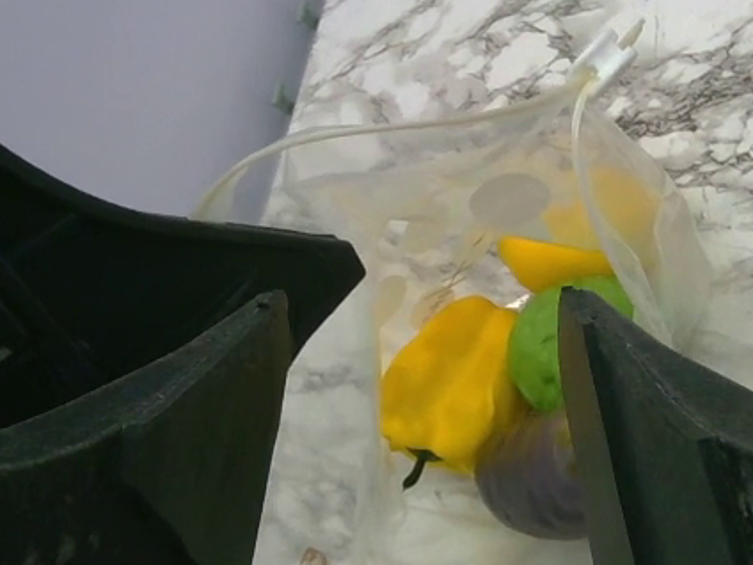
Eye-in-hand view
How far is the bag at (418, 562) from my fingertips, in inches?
11.6 inches.
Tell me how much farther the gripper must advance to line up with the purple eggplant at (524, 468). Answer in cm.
2.5 centimeters.
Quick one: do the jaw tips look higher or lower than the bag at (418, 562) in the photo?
Higher.
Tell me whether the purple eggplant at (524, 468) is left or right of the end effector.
Right.
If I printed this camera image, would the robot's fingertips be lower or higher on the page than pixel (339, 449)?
Higher.
